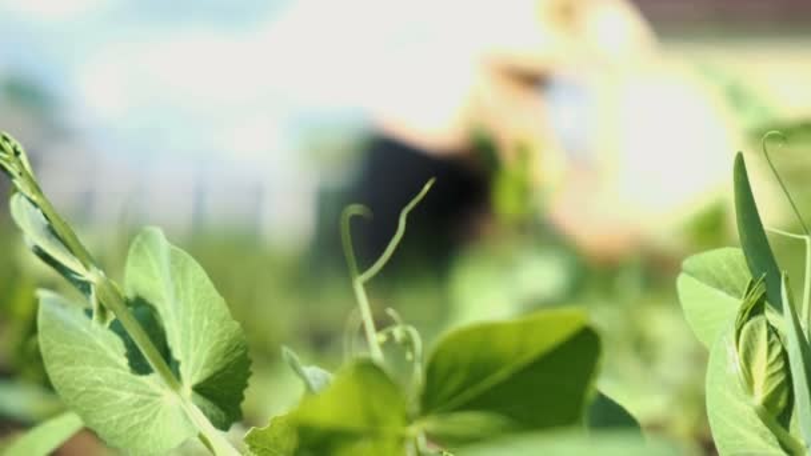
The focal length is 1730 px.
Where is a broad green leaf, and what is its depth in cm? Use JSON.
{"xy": [192, 324], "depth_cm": 43.3}
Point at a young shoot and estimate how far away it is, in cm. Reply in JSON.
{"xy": [375, 266], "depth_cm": 45.2}
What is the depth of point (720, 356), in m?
0.407
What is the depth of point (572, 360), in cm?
34.6
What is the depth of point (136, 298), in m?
0.451
